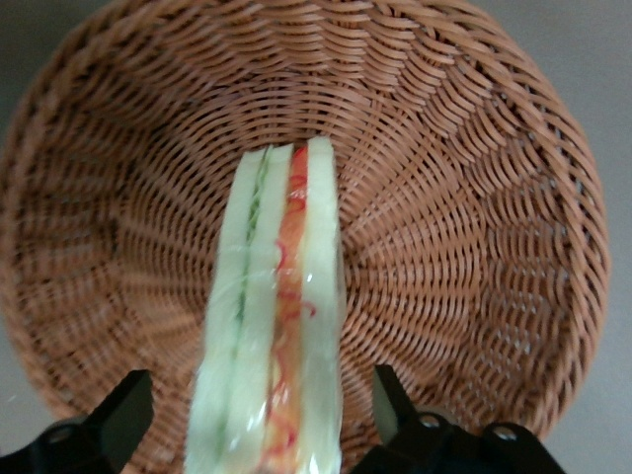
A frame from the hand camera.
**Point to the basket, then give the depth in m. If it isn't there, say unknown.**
<474, 197>, 0.20 meters

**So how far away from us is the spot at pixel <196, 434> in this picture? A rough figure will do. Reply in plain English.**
It's 0.13 meters away.

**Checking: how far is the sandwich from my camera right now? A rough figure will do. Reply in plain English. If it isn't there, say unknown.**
Around 0.14 meters.

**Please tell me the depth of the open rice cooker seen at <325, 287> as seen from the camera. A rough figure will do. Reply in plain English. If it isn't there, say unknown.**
unknown

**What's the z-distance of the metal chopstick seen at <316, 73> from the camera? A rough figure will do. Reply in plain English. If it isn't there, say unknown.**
unknown

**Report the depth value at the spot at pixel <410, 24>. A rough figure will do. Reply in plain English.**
About 0.16 meters.

